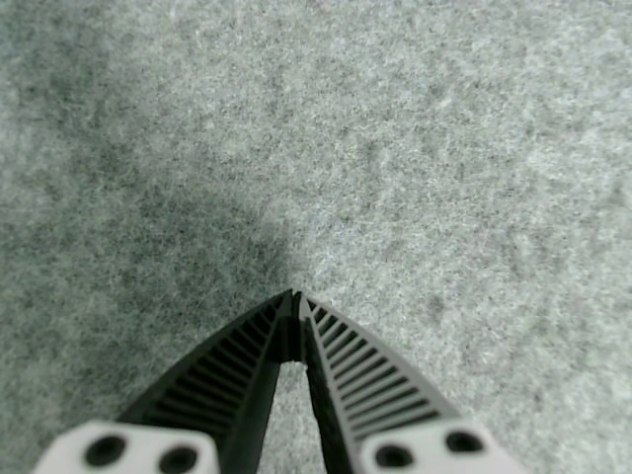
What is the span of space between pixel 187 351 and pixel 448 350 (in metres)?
0.076

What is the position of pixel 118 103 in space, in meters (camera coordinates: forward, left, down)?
(0.126, 0.053, -0.036)

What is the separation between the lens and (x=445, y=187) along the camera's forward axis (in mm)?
133

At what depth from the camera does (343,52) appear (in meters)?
0.132

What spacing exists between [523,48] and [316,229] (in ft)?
0.272

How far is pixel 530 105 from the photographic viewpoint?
5.32 inches

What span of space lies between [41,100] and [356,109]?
88mm

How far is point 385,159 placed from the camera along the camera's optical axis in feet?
0.432

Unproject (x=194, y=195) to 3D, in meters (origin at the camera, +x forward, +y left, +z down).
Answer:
(0.127, 0.032, -0.011)

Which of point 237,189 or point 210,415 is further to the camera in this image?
point 237,189

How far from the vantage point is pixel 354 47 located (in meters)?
0.132

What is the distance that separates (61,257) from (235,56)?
0.243ft

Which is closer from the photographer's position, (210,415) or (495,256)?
(210,415)

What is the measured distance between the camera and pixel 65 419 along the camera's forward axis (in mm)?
126

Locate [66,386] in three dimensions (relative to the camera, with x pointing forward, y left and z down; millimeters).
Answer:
(126, 68, 43)

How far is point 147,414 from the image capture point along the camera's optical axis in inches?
3.07

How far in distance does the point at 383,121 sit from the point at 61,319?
0.108 metres

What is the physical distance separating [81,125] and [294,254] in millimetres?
69

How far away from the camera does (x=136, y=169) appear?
0.126 meters

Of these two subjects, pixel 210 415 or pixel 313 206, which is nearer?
pixel 210 415

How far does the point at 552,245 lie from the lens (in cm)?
13.4
